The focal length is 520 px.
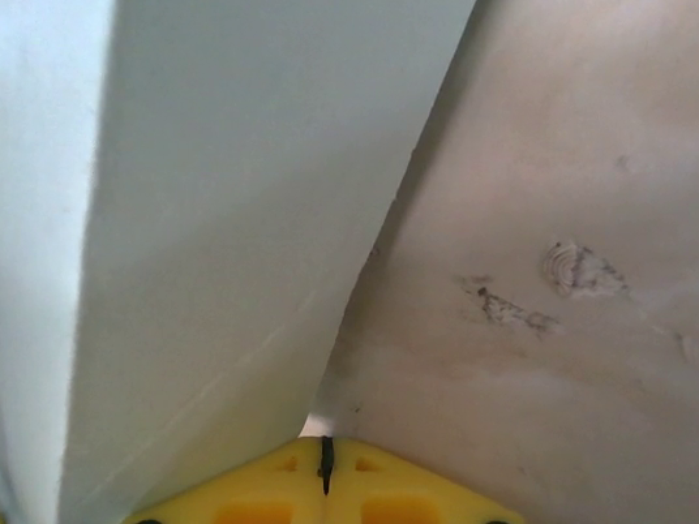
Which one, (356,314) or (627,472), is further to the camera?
(356,314)

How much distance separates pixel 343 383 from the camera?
3.50 inches

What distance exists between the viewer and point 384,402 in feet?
0.277

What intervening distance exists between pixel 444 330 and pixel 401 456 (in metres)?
0.024

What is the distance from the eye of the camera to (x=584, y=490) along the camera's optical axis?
68mm

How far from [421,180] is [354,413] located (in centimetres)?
4.1

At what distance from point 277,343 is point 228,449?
0.061 ft

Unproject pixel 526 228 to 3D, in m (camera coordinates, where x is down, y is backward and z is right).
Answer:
(-0.004, -0.068, 0.023)

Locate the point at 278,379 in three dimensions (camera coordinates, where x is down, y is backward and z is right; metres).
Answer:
(0.017, -0.071, -0.010)

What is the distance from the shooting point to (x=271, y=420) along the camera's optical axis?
77mm

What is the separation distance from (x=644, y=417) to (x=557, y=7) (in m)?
0.051

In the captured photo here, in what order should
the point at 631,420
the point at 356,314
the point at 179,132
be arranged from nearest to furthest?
the point at 179,132
the point at 631,420
the point at 356,314

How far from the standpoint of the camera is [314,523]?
62 millimetres

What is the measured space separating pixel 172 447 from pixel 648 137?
6.7 centimetres

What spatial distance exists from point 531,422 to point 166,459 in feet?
0.160

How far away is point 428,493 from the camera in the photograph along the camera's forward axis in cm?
7.0

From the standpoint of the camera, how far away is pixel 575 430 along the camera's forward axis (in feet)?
0.223

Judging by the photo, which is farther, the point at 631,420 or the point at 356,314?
the point at 356,314

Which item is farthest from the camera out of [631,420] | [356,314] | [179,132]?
[356,314]

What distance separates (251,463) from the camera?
78 millimetres

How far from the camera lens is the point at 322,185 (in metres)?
0.058

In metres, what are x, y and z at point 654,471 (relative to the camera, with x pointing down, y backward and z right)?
(0.025, -0.063, 0.037)

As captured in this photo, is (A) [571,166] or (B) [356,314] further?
(B) [356,314]
